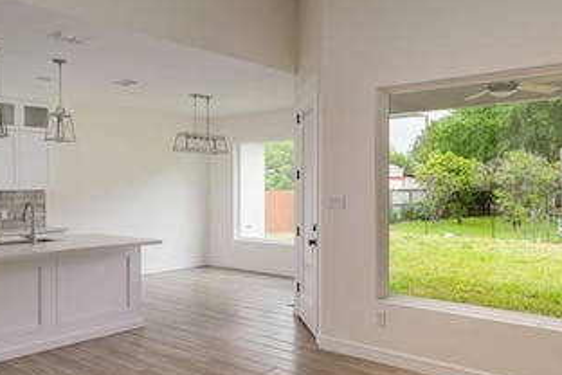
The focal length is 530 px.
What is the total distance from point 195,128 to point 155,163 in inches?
37.2

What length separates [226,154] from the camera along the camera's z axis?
869cm

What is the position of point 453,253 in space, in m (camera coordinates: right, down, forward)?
(1.35, 0.52, 4.39)

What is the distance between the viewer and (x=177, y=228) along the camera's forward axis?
9.02m

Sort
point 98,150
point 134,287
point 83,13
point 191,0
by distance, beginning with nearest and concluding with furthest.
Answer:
point 83,13, point 191,0, point 134,287, point 98,150

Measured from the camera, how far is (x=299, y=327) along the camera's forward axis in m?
5.39

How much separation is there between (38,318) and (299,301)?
8.77 ft

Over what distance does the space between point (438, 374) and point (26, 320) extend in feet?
11.0

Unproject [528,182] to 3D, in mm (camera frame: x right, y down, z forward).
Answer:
(1809, -37, 4103)

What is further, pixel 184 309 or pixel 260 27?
pixel 184 309

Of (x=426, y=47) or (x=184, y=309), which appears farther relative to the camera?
(x=184, y=309)

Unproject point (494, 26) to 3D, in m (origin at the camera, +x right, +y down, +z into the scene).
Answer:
(1.46, -1.12, 3.81)

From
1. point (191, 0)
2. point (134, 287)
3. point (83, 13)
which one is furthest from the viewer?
point (134, 287)

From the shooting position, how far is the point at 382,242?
441 centimetres

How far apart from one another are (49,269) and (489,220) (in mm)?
3693

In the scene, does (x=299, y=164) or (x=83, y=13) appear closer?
(x=83, y=13)

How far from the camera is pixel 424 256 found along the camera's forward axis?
4455mm

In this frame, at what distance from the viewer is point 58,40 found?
4.15m

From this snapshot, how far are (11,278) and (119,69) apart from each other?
2.29 metres

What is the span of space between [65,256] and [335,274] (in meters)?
2.42

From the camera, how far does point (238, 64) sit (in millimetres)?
5007

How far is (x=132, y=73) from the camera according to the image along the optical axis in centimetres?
546

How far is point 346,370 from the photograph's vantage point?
13.7 feet
